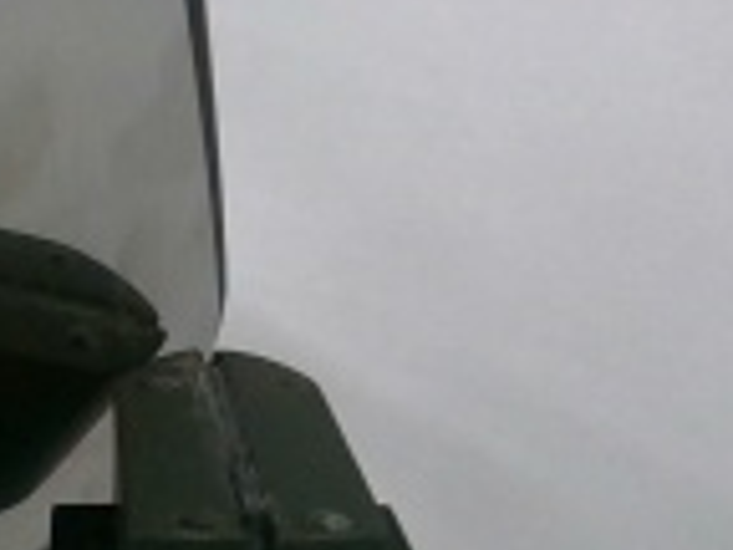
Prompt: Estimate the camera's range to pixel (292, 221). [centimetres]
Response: 25.3 centimetres

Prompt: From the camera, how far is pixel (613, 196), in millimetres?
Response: 251 millimetres

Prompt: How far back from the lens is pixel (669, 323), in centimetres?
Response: 23.0 centimetres

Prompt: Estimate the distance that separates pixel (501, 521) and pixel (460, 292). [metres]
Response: 0.052 metres

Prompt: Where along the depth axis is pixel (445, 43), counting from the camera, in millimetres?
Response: 283 millimetres

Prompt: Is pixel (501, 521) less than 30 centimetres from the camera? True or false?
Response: true

